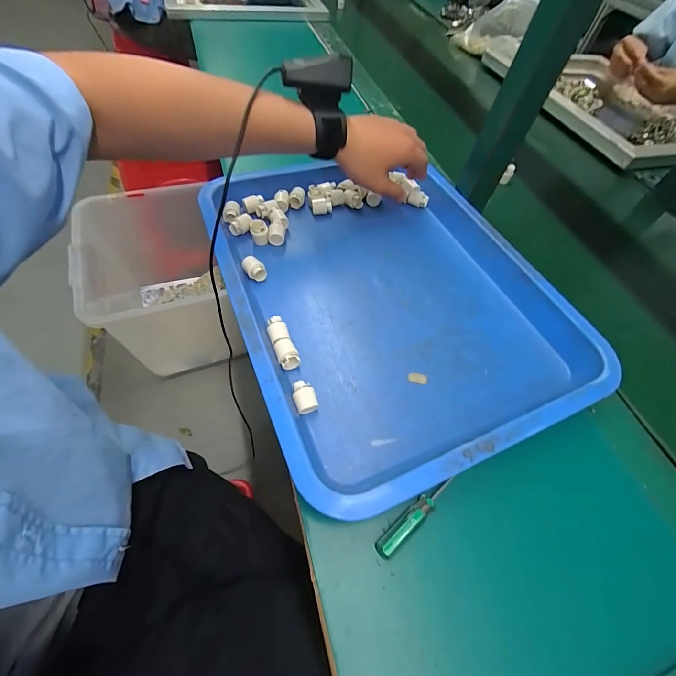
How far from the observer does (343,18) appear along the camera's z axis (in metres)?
1.070

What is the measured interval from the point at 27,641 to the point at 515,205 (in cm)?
77.4

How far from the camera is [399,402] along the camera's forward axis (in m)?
0.318

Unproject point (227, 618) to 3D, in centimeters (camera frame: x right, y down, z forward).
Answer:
(-11.2, 28.3, 32.8)

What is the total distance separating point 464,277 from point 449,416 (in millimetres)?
199

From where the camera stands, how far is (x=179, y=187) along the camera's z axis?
1022mm

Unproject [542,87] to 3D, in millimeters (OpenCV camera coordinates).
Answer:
(220, -270, 350)

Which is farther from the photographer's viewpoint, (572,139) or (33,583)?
(572,139)

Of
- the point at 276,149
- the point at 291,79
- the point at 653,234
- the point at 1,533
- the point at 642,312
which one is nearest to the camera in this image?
the point at 1,533

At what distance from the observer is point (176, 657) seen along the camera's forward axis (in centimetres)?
30.2

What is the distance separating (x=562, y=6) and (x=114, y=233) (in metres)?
1.158

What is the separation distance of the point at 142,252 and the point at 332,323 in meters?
1.019

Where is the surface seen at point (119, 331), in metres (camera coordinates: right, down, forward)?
(-0.668, -0.020, 0.994)

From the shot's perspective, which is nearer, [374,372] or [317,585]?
[317,585]

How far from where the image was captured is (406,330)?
14.15 inches

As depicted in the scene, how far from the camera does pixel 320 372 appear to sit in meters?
0.328

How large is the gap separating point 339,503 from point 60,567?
0.615 feet

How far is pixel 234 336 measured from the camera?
109.1 centimetres

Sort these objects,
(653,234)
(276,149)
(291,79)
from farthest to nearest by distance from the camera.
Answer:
(653,234) > (276,149) > (291,79)

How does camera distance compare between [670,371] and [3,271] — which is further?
[670,371]

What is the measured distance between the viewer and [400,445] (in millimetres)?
297

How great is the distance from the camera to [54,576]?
8.19 inches

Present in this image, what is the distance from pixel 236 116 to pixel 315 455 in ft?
1.072
